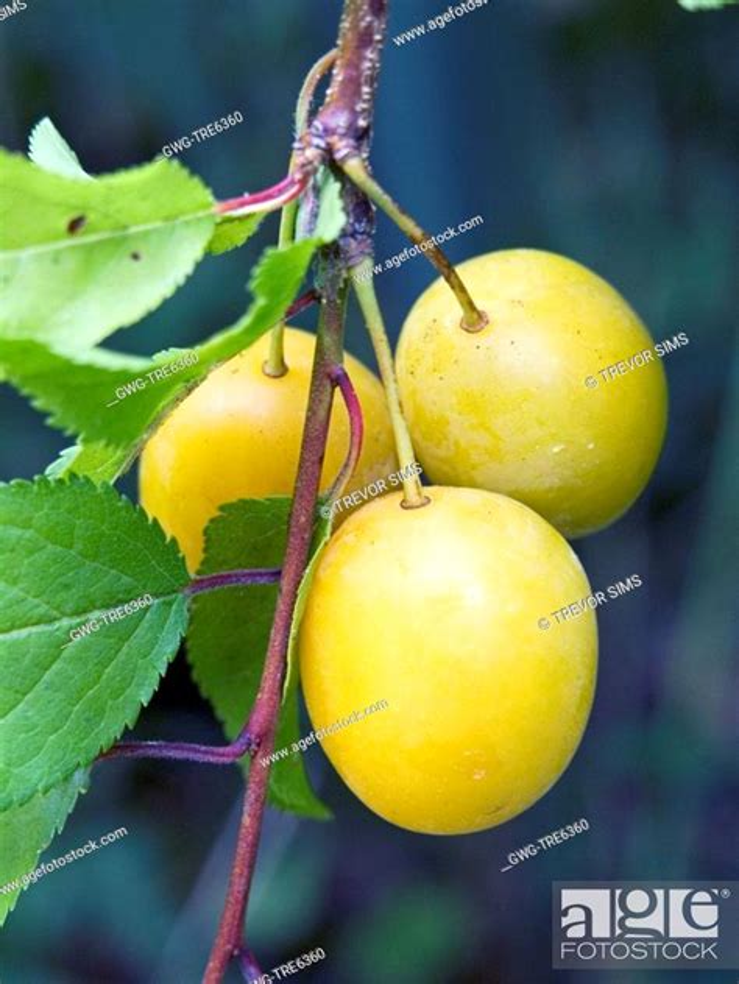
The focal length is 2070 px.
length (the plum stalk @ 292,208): 0.032 m
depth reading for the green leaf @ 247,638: 0.213 m
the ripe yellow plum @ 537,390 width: 0.026 m
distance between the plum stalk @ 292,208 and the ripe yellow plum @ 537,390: 0.030 m
